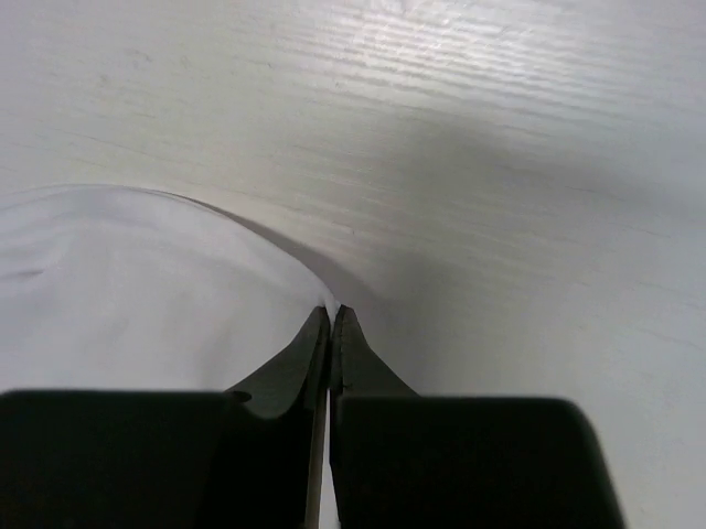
Query: depth from camera for the surface at (621, 45)
Tell me briefly.
Result: About 12.2 centimeters.
Query: Find the depth of the surface at (652, 454). Answer in a sentence.
Result: It's roughly 16.1 centimeters from the lens.
Query: Where along the depth axis is the surface at (653, 432), counting from the camera? Tell me briefly.
Result: About 15.8 centimeters from the camera.
Query: Is the surface at (559, 142) located more distant from the camera compared to the surface at (327, 200)?
Result: no
Query: Is the surface at (575, 105) less than 5 centimeters from the camera?
Result: no
Query: If I'm looking through this camera, how far away is the surface at (342, 306)? Tell me briefly.
Result: Maybe 14.7 centimeters.
Query: Distance of the surface at (342, 306) relative to the surface at (327, 200)? Tell me briefly.
Result: Estimated: 3.8 centimeters.
